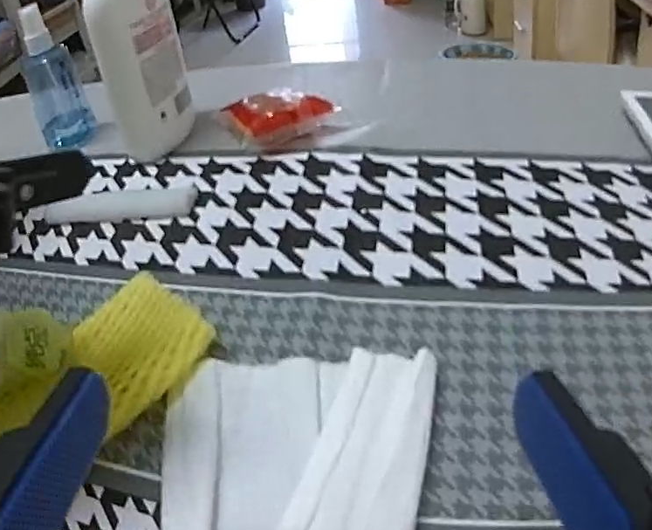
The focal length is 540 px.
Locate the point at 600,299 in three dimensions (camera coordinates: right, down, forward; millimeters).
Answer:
(131, 18, 232)

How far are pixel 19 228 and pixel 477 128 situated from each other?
33.2cm

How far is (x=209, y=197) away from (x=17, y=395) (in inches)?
6.81

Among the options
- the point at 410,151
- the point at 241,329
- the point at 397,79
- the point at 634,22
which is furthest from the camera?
the point at 634,22

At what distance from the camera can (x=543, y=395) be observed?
10.2 cm

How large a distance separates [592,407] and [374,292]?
11.5cm

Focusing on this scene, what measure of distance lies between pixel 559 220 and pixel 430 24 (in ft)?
9.035

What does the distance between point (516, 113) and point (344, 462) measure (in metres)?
0.293

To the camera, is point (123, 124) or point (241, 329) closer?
point (241, 329)

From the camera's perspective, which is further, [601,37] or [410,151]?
[601,37]

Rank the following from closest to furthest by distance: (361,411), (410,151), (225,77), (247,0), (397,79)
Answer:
(361,411) < (410,151) < (397,79) < (225,77) < (247,0)

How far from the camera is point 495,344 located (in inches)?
8.85

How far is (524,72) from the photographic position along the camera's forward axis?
1.368 ft

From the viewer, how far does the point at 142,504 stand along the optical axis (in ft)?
0.605

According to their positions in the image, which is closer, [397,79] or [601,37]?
[397,79]

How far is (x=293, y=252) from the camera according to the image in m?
0.284

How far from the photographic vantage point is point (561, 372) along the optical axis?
20.8 centimetres

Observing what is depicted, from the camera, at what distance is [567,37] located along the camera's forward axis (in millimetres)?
1046

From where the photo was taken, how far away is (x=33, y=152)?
42.6 cm

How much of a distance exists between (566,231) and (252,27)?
10.059 ft

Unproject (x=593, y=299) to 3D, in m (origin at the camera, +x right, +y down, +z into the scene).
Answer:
(0.128, 0.018, 0.234)

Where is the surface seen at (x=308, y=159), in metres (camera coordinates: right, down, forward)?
(-0.011, -0.070, 0.350)

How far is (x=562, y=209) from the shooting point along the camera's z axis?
0.284 metres
